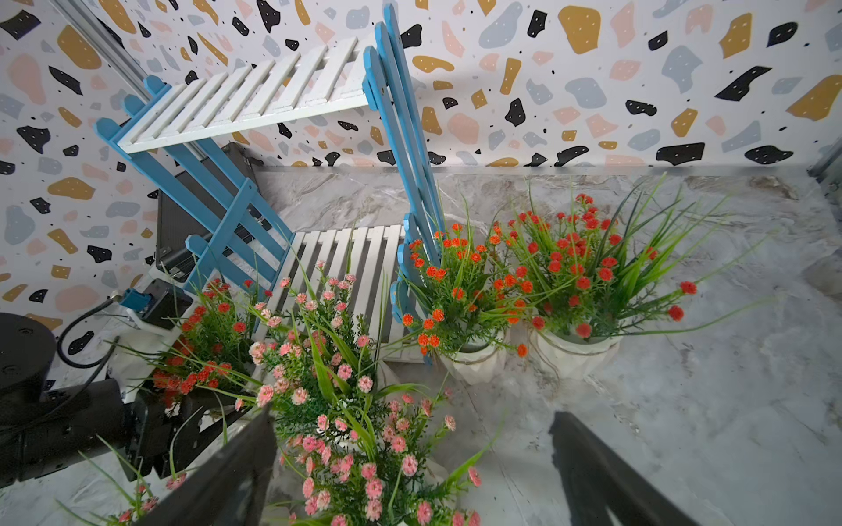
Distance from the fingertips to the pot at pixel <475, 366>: 22.5 cm.
